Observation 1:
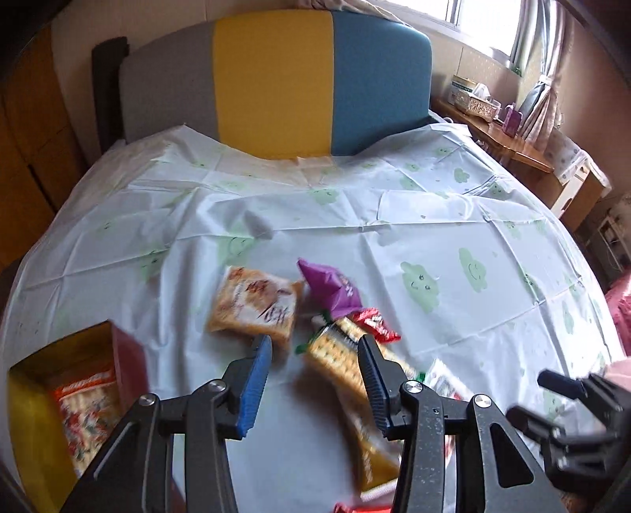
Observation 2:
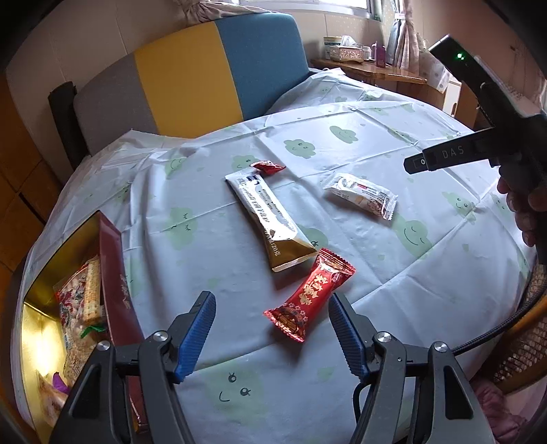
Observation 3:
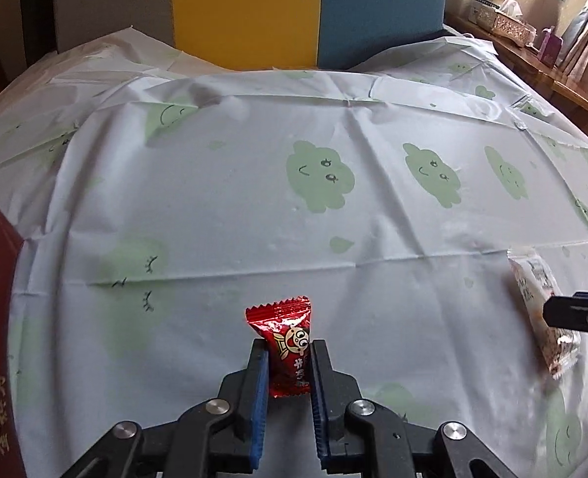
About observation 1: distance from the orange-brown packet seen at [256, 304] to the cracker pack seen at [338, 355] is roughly 8.2 centimeters
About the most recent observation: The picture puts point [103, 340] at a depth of 11.6 centimeters.
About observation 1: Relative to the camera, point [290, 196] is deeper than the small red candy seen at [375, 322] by 11.1 centimeters.
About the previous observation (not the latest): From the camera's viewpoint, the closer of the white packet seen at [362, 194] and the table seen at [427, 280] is the table.
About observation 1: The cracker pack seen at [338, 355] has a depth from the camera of 18.0 centimeters.
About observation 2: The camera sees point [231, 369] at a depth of 13.8 centimeters.
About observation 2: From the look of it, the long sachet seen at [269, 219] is 21.2 centimeters from the camera.
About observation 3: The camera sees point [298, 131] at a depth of 22.1 centimeters.
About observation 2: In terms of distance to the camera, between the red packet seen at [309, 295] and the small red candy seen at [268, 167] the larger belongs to the small red candy.
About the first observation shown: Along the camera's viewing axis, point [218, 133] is 64.2 centimeters out.
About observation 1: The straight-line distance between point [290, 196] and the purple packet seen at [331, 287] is 17.7 centimeters.
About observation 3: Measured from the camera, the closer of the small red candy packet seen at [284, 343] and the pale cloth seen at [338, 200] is the small red candy packet.
